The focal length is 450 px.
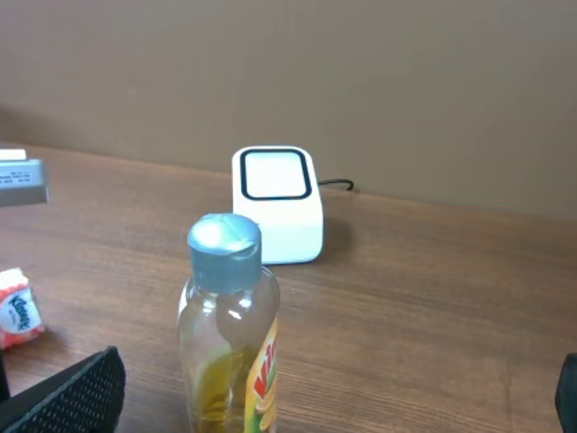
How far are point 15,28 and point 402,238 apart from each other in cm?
64.4

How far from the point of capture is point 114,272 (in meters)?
0.456

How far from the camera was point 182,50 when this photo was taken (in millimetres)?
635

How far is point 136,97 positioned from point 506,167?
53.7 cm

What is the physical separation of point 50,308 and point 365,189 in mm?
405

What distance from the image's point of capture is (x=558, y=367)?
1.098 feet

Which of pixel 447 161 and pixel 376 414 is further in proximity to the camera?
pixel 447 161

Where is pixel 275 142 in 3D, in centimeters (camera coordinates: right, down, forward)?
(-1.6, -10.6, 65.1)

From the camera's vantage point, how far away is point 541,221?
0.557m

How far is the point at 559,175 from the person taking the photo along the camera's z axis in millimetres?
539

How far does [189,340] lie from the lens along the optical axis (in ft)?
0.679

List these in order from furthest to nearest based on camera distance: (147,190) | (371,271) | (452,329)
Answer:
1. (147,190)
2. (371,271)
3. (452,329)

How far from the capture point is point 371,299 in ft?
1.367

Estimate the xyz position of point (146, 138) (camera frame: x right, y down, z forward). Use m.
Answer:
(-0.215, -0.121, 0.719)

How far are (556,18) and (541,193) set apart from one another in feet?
0.706

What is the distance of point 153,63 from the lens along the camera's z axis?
658 mm

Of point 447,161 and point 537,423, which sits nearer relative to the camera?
point 537,423

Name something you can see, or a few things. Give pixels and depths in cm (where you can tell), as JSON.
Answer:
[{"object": "red packet", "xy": [4, 307]}, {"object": "bottle", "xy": [232, 350], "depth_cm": 20.1}, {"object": "scanner", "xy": [276, 204], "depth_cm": 45.7}]
